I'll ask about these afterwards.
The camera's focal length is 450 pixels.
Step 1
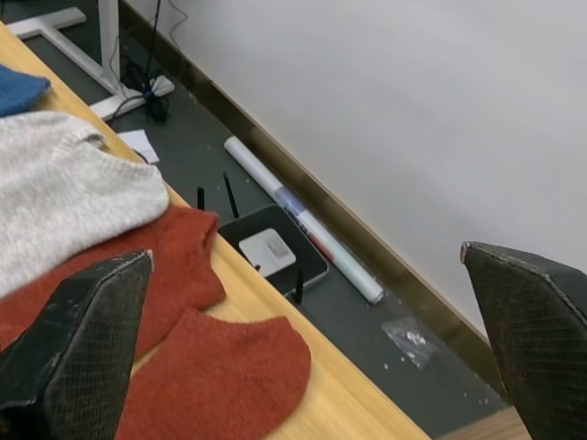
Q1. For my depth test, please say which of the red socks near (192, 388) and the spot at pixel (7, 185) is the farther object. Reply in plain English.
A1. The spot at pixel (7, 185) is more distant.

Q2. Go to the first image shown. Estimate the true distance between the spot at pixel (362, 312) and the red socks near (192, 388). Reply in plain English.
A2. About 33.5 inches apart.

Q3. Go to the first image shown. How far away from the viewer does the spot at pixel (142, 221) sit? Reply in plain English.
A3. It's 12.6 inches away.

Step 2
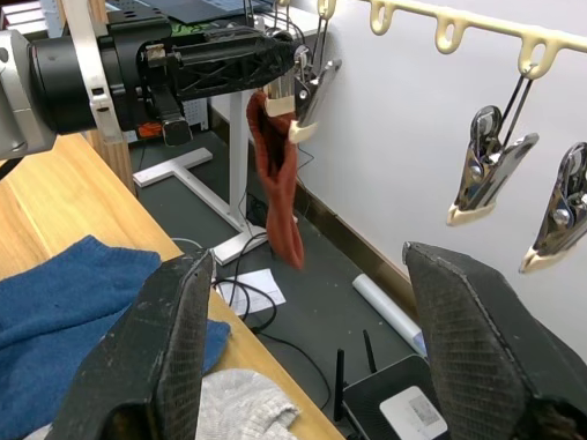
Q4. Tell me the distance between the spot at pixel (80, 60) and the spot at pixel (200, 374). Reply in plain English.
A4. About 7.4 inches, straight-line.

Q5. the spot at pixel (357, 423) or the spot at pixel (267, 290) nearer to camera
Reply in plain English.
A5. The spot at pixel (357, 423) sits closer.

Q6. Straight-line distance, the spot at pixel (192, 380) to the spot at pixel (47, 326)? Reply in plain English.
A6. 13.0 inches or so.

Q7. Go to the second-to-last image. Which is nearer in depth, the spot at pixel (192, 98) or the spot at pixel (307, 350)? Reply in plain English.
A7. Going with the spot at pixel (307, 350).

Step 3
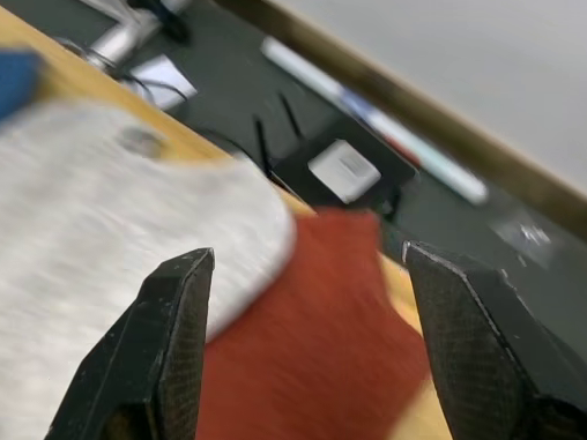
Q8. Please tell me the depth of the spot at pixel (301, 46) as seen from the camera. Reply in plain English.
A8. Maybe 41.6 inches.

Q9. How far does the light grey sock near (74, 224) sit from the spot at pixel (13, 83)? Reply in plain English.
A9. That's roughly 3.9 inches.

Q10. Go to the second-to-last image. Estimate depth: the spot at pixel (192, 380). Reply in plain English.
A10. The depth is 3.1 inches.

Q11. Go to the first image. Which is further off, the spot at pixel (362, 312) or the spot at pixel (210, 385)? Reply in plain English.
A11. The spot at pixel (362, 312) sits farther back.

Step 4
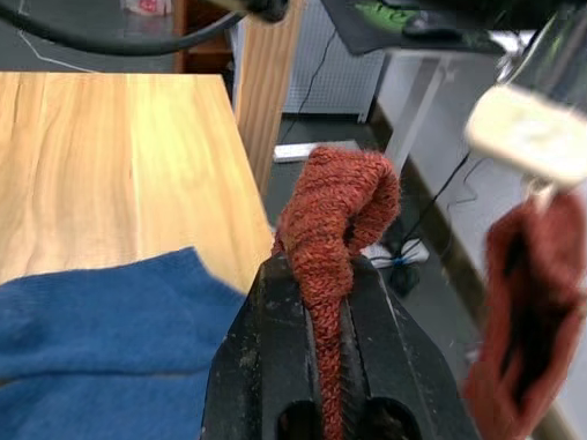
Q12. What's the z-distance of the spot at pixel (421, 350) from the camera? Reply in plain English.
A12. That's 2.6 inches.

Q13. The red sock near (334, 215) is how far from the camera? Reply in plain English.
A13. Its depth is about 3.0 inches.

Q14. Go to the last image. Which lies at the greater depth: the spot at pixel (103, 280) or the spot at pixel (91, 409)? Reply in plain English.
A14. the spot at pixel (103, 280)

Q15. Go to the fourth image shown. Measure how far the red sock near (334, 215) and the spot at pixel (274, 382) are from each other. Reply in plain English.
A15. Approximately 1.2 inches.

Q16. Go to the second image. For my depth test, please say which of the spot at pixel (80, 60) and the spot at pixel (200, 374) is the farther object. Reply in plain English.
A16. The spot at pixel (80, 60) is the farther one.

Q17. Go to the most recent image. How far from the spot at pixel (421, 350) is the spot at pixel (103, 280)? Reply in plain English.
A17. 11.3 inches

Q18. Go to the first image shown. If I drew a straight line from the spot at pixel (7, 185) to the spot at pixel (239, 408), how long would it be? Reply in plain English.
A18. Around 9.1 inches.

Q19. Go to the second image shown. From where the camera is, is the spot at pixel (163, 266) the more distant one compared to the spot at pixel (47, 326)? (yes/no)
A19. no

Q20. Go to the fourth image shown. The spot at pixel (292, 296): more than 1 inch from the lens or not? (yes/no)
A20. yes

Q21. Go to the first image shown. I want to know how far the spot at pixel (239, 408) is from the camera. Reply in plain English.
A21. It's about 10.5 inches away.

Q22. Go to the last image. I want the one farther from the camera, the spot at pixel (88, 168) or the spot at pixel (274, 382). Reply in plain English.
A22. It would be the spot at pixel (88, 168).

